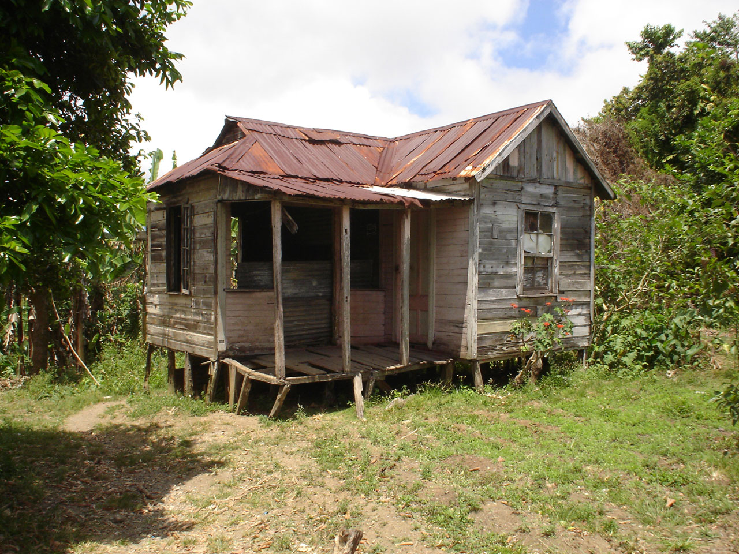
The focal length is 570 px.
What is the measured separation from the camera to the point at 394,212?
10570mm

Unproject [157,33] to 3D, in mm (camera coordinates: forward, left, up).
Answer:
(7246, 2693, 3105)

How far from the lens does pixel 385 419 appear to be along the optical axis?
793cm

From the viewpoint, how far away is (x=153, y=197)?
17.8ft

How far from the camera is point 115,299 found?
1405 centimetres

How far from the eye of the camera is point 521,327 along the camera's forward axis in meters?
9.79

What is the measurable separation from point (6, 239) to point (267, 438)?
13.7 feet

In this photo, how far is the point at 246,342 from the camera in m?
9.14

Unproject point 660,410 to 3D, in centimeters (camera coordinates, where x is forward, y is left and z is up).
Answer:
(802, -410, -188)

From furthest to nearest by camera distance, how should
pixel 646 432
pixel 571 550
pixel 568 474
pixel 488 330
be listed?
1. pixel 488 330
2. pixel 646 432
3. pixel 568 474
4. pixel 571 550

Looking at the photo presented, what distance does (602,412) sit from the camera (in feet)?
26.3

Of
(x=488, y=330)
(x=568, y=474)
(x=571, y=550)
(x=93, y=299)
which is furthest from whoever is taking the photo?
(x=93, y=299)

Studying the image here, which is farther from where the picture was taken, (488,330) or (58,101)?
(488,330)

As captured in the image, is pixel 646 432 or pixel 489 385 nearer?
pixel 646 432

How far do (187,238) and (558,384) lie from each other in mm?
6764

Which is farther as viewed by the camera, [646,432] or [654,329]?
[654,329]

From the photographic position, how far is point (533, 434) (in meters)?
7.31

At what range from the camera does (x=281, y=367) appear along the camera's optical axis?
25.6ft

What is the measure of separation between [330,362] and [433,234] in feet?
9.41

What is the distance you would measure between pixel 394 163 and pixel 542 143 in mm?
2924

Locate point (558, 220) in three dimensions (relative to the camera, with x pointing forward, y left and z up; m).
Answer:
(10.47, -3.48, 1.05)

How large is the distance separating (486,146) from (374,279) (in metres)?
3.20

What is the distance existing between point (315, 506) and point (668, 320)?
26.1 ft
